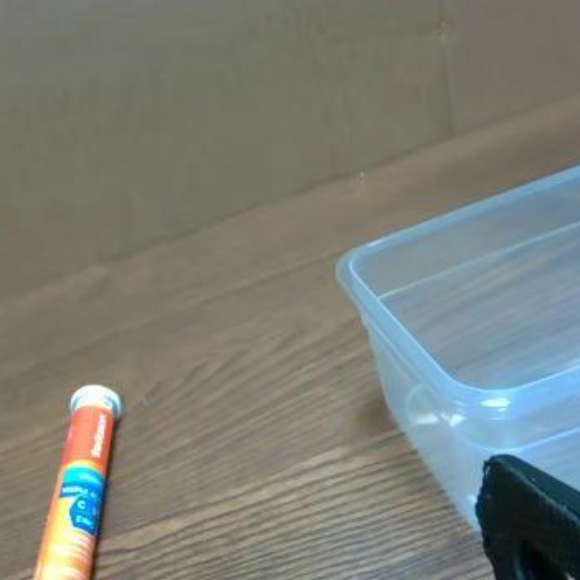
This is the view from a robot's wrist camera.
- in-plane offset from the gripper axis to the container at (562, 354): right by 20 cm / down by 10 cm
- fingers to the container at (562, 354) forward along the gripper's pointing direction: 19 cm
